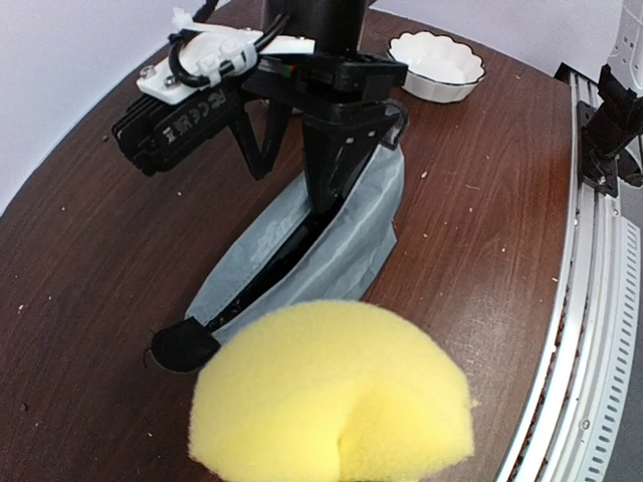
Does the spot at x=373, y=171 lie farther from the camera than the metal rail at pixel x=573, y=332? No.
Quick one: depth of the yellow foam block at pixel x=332, y=397? 5.1 cm.
At what distance from the camera does the spot at x=75, y=53 appear? 37.3 cm.
Depth to the spot at x=251, y=64, please. 12.6 cm.
